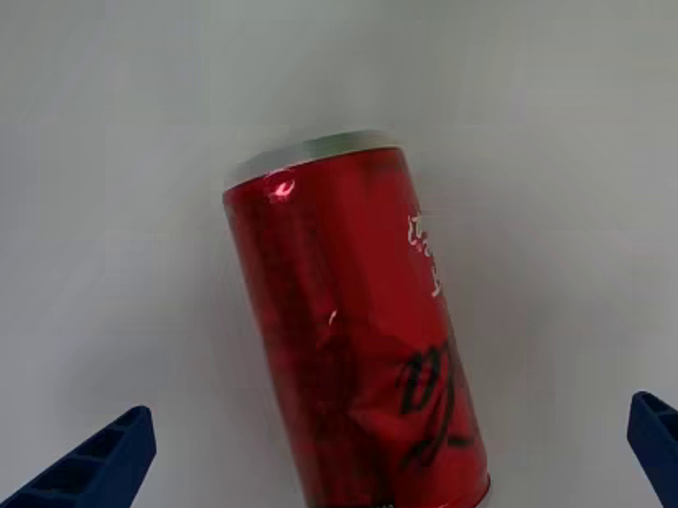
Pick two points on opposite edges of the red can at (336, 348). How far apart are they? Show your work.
Physical size ≈ 5.0 cm
Edge pixels: (269, 367), (449, 318)
Size in pixels = √((449 - 269)² + (367 - 318)²) = 187 px
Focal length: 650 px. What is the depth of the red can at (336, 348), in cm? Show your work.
Depth = focal length · physical size / size in pixels = 650 · 5.0 / 187 = 17.4 cm
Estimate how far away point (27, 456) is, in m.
0.19
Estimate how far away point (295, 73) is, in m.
0.21
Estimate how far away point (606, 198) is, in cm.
23.2
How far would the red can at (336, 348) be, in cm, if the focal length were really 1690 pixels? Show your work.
Depth = focal length · physical size / size in pixels = 1690 · 5.0 / 187 = 45.2 cm
